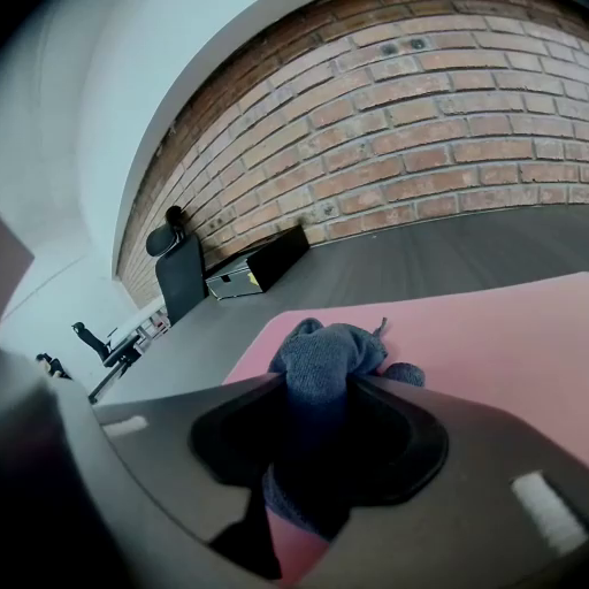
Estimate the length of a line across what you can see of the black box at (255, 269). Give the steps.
True size ≈ 31.2 cm
Edge pixels: (212, 294), (307, 240)
Size in the image = √((307 − 212)² + (294 − 240)²) = 109 px
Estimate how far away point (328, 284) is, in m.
0.281
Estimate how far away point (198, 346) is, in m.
0.258
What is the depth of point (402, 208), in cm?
39.2
